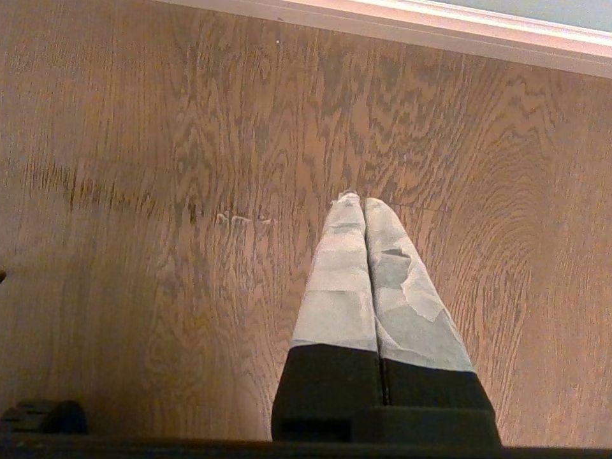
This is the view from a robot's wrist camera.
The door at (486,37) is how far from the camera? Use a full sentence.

The depth of the door at (486,37) is 51.4 cm.

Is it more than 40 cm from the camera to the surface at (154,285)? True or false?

True.

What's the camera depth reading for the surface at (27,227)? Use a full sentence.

The surface at (27,227) is at a depth of 58.4 cm.

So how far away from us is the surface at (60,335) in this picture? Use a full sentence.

The camera's distance to the surface at (60,335) comes out to 59.1 cm.

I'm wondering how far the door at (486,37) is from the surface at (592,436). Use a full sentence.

The Euclidean distance from the surface at (592,436) to the door at (486,37) measures 59.0 cm.

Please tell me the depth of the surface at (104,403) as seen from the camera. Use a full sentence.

The distance between the lens and the surface at (104,403) is 59.5 cm.

